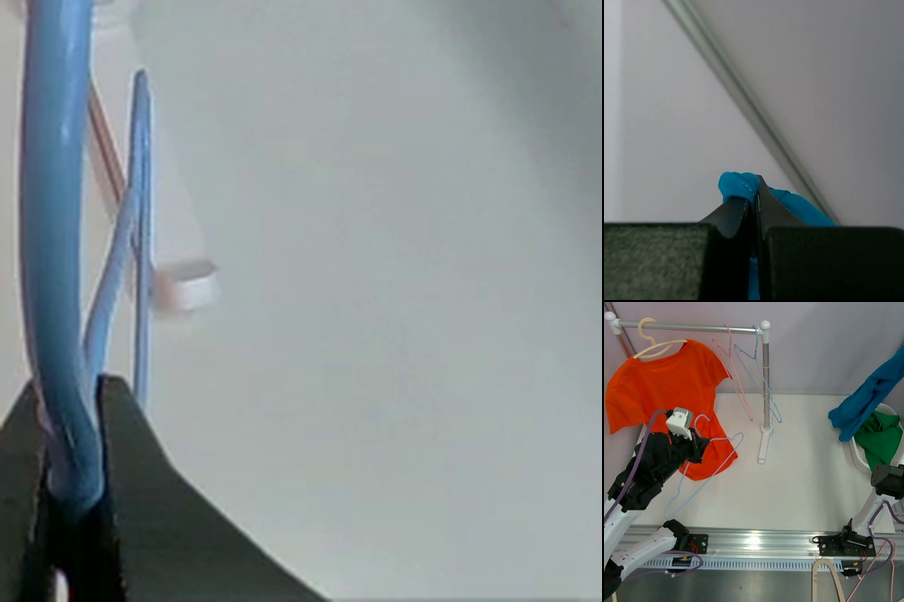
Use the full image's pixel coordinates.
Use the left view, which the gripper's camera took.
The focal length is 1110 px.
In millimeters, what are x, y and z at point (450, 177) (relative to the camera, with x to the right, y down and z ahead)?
(78, -67, 620)

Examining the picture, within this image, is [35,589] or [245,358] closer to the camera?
[35,589]

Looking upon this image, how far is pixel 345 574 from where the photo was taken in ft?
1.672

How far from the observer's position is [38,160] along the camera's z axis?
87mm

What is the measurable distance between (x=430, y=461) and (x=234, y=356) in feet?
0.343

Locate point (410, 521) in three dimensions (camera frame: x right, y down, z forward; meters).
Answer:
(0.048, 0.101, 0.531)

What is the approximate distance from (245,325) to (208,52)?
0.528 ft

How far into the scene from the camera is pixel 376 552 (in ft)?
1.702

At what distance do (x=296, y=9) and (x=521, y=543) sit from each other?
30.9 cm

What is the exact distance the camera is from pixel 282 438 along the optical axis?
527 millimetres

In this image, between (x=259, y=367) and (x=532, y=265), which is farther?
(x=532, y=265)

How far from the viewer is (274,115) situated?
1.973 ft

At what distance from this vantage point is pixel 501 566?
537 millimetres

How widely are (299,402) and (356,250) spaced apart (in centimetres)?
9.0

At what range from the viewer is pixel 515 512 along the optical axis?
1.805ft

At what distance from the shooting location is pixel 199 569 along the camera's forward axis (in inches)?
3.32
